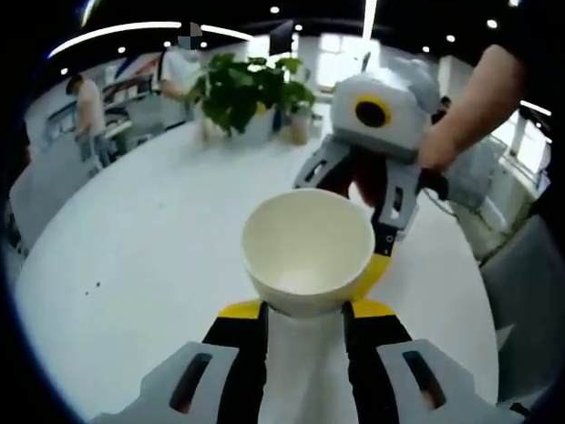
I want to know how far the surface at 165,169 is from the camera.
Options: 0.105 metres | 0.219 metres | 0.458 metres | 0.958 metres
Answer: 0.458 metres
camera to the surface at 190,221 distance pls
Options: 0.292 metres | 0.142 metres
Answer: 0.292 metres
How far from the camera would you say the surface at 438,161 is?
Options: 0.070 metres | 0.142 metres | 0.035 metres
Answer: 0.142 metres
Is the surface at 323,179 more distant from the camera than 0.3 metres?
Options: No | Yes
Answer: No
How far does the camera sit from the surface at 220,302?
Options: 0.188 metres | 0.120 metres | 0.294 metres | 0.077 metres
Answer: 0.188 metres
Distance between the surface at 356,54 and the surface at 211,192 please
Options: 3.103 metres | 5.263 metres
Answer: 5.263 metres
Which one is more distant from the lens: the surface at 211,192 or the surface at 356,54?
Options: the surface at 356,54 | the surface at 211,192
Answer: the surface at 356,54
How much distance lies between the surface at 190,221 and the surface at 165,169, point to point?
Options: 0.139 metres | 0.275 metres
Answer: 0.275 metres
